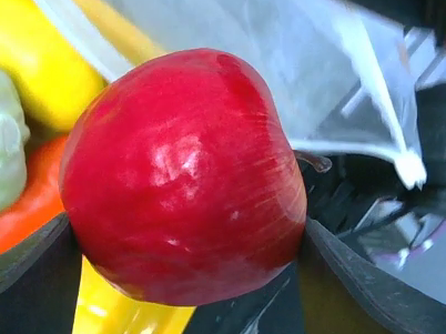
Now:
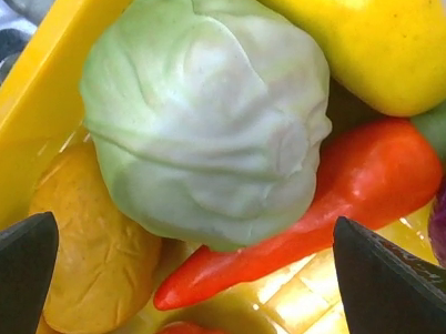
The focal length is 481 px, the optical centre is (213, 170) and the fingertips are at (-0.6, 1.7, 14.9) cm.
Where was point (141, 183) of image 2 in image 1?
out of view
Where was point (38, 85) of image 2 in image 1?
out of view
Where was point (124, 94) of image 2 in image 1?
out of view
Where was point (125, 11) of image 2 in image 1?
out of view
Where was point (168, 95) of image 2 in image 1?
out of view
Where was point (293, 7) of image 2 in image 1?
out of view
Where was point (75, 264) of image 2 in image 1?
out of view
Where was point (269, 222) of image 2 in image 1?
[0, 193]
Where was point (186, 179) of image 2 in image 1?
out of view
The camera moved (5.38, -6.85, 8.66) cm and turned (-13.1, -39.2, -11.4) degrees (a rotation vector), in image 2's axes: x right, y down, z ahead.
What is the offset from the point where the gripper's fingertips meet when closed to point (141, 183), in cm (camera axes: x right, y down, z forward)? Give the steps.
In image 1: out of view, so can't triangulate
Depth by eye ≈ 15.3 cm
Right of the camera = (x - centre x) · depth / focal length = (141 - 213) · 15.3 / 481 = -2.3 cm
Down from the camera = (y - centre y) · depth / focal length = (183 - 170) · 15.3 / 481 = 0.4 cm
Offset = (right, down, depth) - fingertips = (-2.3, 0.4, 15.3) - (-0.6, 1.7, 14.9) = (-1.7, -1.3, 0.4) cm
Is that point where the fingertips would close? maybe
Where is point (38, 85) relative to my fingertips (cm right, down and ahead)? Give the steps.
In image 1: out of view, so can't triangulate
Depth by eye ≈ 19.2 cm
Right of the camera = (x - centre x) · depth / focal length = (38 - 213) · 19.2 / 481 = -7.0 cm
Down from the camera = (y - centre y) · depth / focal length = (85 - 170) · 19.2 / 481 = -3.4 cm
Offset = (right, down, depth) - fingertips = (-7.0, -3.4, 19.2) - (-0.6, 1.7, 14.9) = (-6.4, -5.1, 4.3) cm
Is that point where the fingertips would close? no
